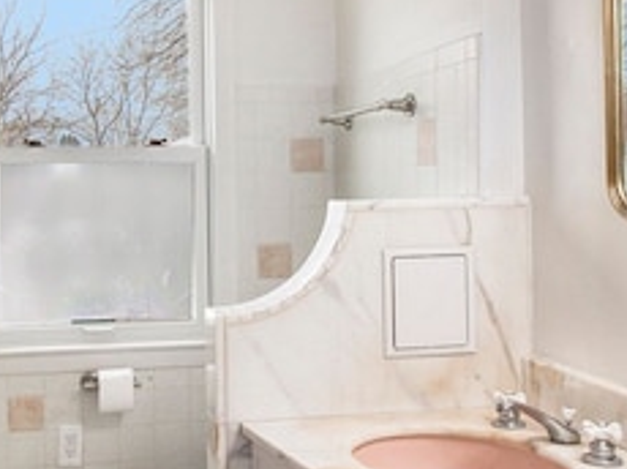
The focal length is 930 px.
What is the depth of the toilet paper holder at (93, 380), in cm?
282.6
